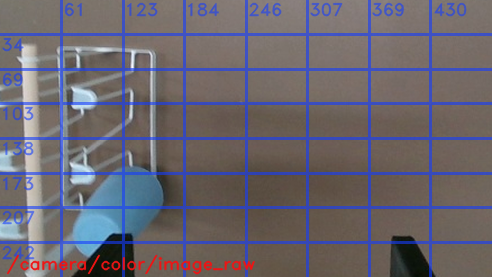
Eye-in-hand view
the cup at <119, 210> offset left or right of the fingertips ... left: 7.1 inches
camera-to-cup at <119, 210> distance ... 18.8 inches
